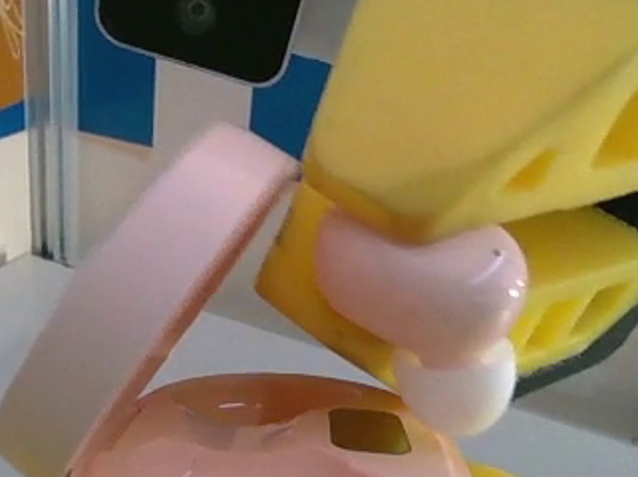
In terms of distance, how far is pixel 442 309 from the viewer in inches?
2.81

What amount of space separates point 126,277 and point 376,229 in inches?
0.91

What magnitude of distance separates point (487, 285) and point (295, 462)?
2.4 cm

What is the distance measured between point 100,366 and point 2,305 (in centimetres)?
73.3

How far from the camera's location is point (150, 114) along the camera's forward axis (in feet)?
2.662

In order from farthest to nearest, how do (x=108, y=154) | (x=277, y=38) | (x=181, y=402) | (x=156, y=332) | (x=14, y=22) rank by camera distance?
(x=108, y=154) > (x=14, y=22) > (x=277, y=38) > (x=181, y=402) > (x=156, y=332)

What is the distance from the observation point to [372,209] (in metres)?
0.072

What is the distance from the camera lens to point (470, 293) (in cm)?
7.1

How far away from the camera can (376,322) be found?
0.075m

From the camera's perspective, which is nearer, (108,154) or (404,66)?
(404,66)

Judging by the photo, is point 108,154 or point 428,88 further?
point 108,154

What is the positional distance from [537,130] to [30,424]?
52mm

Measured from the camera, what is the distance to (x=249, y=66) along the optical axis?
15.7 cm

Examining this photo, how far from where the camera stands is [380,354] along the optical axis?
0.079m

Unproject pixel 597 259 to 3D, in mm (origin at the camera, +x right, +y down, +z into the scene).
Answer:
(36, 3, 105)

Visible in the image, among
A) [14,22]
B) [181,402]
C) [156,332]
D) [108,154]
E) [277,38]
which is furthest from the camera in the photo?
[108,154]

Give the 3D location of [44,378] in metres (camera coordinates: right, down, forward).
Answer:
(-0.024, 0.012, 0.067)

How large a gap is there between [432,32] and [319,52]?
0.095 meters

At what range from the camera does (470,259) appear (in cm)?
7.1

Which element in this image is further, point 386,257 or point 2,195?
point 2,195

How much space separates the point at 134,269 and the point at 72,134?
2.721 ft

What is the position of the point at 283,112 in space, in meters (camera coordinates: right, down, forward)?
(-0.036, -0.122, 0.756)

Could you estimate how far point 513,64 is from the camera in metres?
0.071
